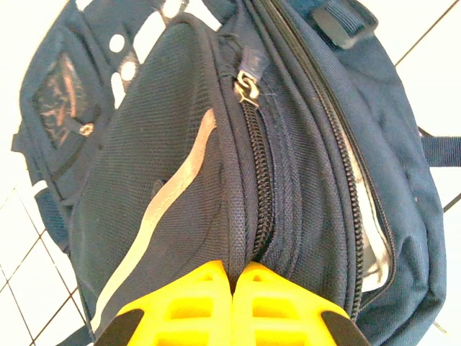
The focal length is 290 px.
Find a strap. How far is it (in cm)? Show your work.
Pixel: (442, 151)
Edges: (441, 137), (441, 166)
Apparent span = 166 - 137 = 29 px
Physical span: about 2.2 cm
Distance from the camera = focal length * physical span / apparent span = 290 * 2.2 / 29 = 22.0 cm
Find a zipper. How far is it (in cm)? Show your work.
Pixel: (245, 88)
Edges: (245, 72), (265, 250)
Apparent span = sqrt((265 - 245)^2 + (250 - 72)^2) = 179 px
Physical span: about 6.4 cm
Distance from the camera = focal length * physical span / apparent span = 290 * 6.4 / 179 = 10.4 cm
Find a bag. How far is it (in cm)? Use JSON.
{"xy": [260, 140], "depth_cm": 9.8}
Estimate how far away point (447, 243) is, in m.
0.203
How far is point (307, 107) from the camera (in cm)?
10.2
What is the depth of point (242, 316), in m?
0.062
